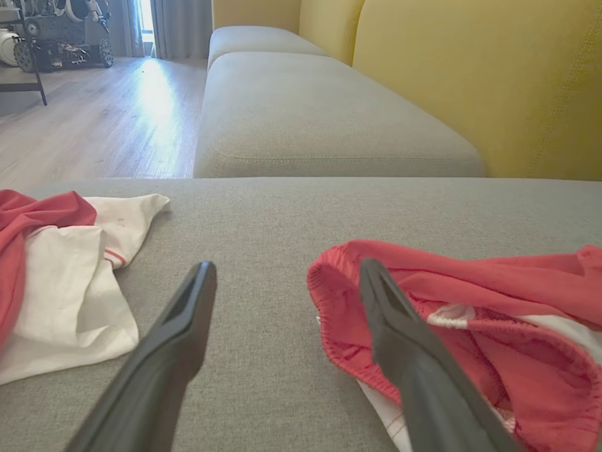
**quick check: the point at column 402, row 38 or the point at column 421, row 230 closer to cam?**
point at column 421, row 230

**Of the point at column 579, row 2 and the point at column 293, row 267, which one is farther from the camera?**
point at column 579, row 2

**Tell me the distance from the viewpoint to the point at column 313, row 90. [cm] Number only.**
95

**Could you estimate how far the point at column 153, row 229 is from the camera in cm? Number only.**
34

